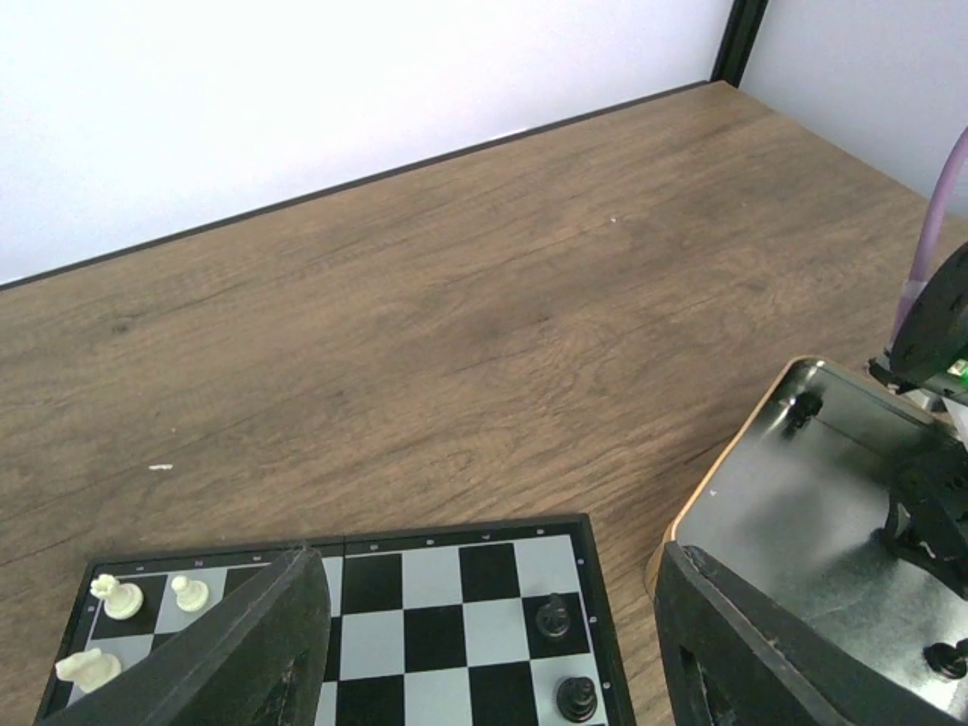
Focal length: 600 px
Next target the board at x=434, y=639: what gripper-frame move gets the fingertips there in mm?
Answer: 29mm left / 182mm down / 145mm forward
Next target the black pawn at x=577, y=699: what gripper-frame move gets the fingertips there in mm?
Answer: 41mm right / 192mm down / 118mm forward
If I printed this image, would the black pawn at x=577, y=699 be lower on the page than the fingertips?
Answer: yes
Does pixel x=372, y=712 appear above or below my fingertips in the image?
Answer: below
